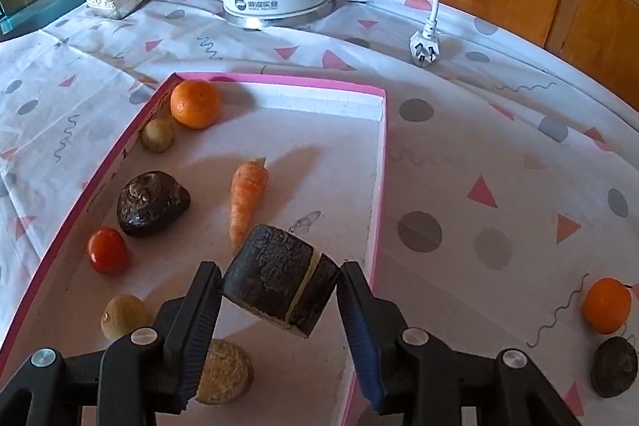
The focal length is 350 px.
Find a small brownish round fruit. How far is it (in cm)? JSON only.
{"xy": [158, 136], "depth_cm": 25.3}
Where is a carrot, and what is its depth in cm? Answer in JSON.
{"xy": [247, 196], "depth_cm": 21.2}
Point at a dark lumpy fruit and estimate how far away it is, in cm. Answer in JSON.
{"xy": [152, 203], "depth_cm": 20.1}
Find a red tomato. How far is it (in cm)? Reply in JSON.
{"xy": [107, 250], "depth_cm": 18.4}
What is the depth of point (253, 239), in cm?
10.9
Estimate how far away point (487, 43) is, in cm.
33.4
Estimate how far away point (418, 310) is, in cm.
17.5
